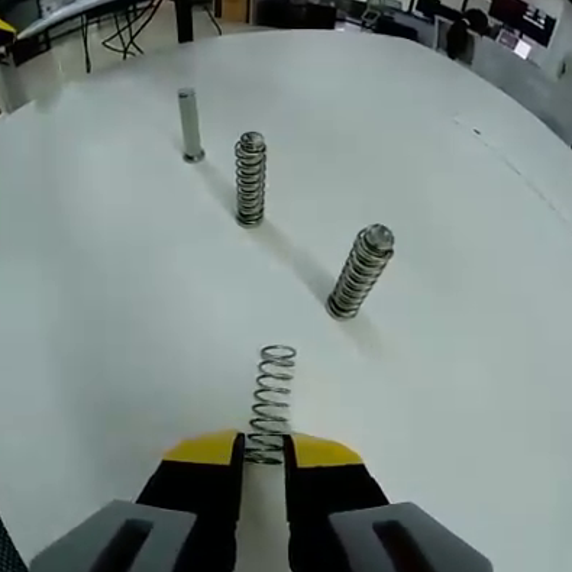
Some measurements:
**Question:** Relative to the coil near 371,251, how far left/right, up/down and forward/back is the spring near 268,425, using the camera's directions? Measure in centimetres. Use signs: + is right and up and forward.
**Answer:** [-3.7, -7.2, 2.0]

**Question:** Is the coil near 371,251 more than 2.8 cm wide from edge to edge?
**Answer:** No

